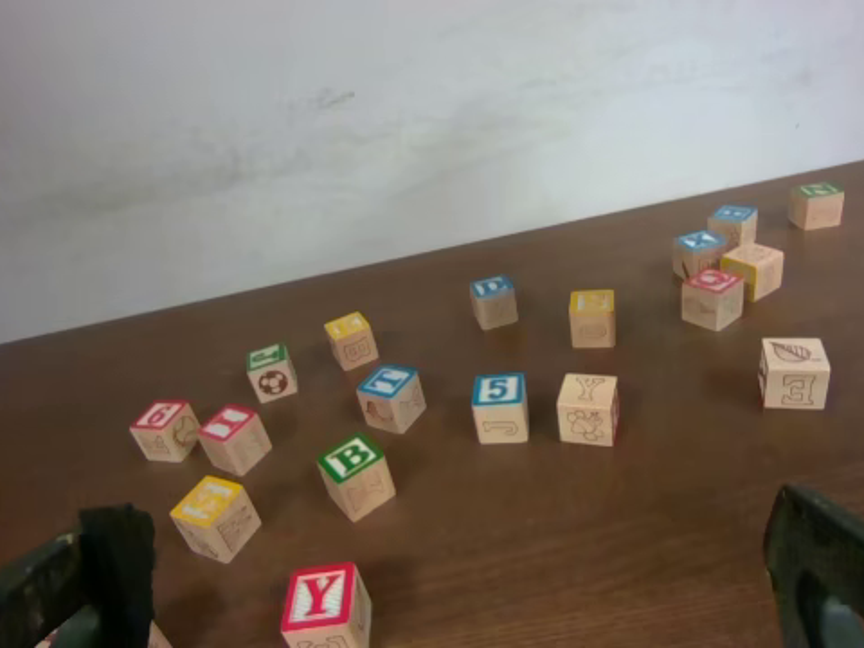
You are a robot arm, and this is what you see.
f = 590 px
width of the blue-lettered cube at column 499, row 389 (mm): 31
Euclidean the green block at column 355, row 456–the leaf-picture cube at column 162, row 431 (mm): 150
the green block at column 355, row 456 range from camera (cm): 32.4
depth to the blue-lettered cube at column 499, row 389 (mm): 350
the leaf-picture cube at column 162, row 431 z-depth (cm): 38.5
